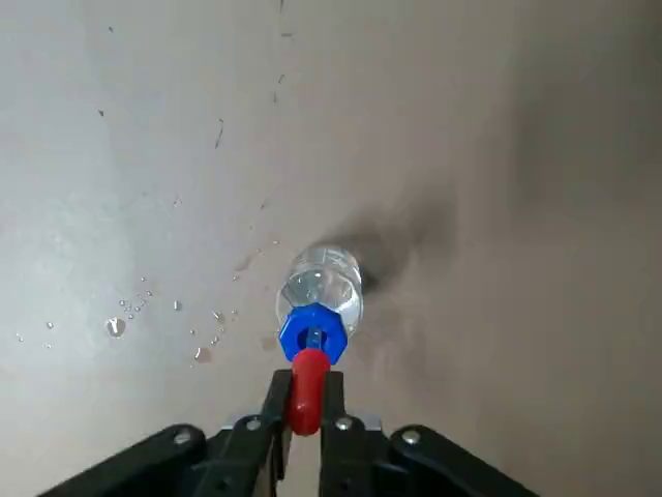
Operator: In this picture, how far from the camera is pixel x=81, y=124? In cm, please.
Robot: The depth is 28.8 cm.
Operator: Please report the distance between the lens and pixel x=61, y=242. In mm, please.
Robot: Estimated at 312 mm.
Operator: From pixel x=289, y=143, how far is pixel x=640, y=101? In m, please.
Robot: Best guess: 0.248 m.
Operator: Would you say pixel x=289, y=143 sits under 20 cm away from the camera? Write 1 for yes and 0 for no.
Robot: 0
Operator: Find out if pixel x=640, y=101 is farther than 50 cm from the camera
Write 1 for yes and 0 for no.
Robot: 0
